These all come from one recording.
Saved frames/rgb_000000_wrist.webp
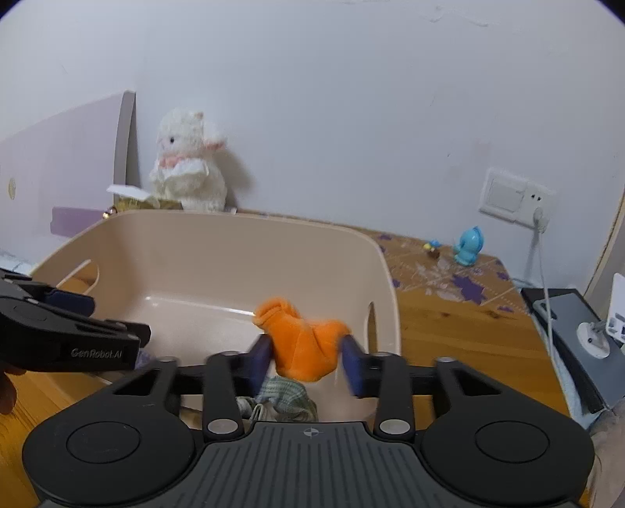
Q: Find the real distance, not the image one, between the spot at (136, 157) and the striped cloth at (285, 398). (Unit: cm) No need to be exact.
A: 69 centimetres or so.
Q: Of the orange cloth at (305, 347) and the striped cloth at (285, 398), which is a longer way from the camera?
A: The striped cloth sits farther back.
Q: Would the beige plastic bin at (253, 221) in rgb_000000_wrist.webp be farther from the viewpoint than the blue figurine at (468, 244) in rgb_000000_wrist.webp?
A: No.
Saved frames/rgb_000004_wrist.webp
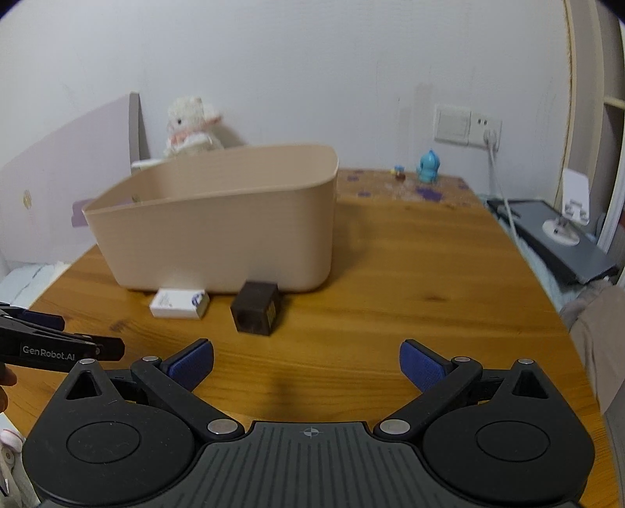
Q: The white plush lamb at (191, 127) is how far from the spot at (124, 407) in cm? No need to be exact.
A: It comes to 67 centimetres.
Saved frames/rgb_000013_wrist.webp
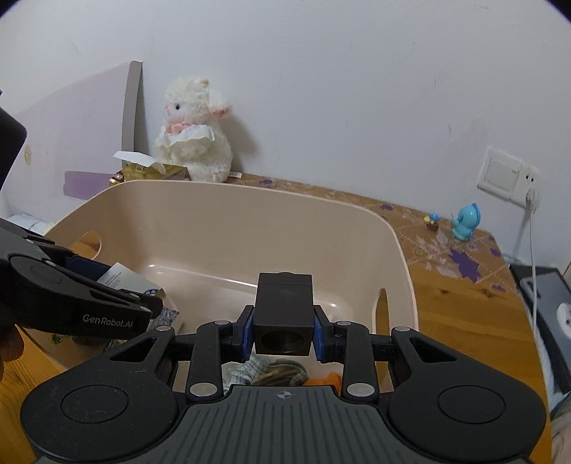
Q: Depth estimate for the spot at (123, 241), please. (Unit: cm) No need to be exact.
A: I'd estimate 28 centimetres.
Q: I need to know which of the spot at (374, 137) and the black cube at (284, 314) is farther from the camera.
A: The spot at (374, 137).
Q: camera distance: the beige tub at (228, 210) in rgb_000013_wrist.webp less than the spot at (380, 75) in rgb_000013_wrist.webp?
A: Yes.
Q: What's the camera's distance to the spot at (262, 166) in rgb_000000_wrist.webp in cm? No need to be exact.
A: Depth: 55 centimetres.
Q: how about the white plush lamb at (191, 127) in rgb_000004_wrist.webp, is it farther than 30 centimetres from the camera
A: Yes.
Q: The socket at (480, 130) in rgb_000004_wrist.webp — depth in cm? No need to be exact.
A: Approximately 55 centimetres.
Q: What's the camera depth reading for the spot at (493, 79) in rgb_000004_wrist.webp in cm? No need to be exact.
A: Close to 46 centimetres.
